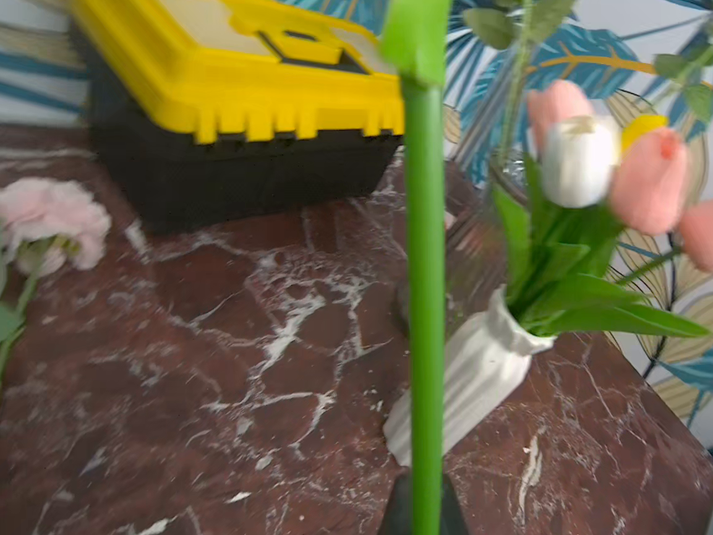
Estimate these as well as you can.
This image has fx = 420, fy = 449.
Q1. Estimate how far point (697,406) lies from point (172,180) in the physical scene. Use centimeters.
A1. 83.9 cm

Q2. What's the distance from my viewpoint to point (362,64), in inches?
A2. 19.7 in

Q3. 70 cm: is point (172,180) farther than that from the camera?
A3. no

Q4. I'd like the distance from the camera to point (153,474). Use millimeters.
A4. 311 mm

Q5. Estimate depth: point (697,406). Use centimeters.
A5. 63.8 cm

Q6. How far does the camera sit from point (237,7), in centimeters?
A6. 43.2 cm

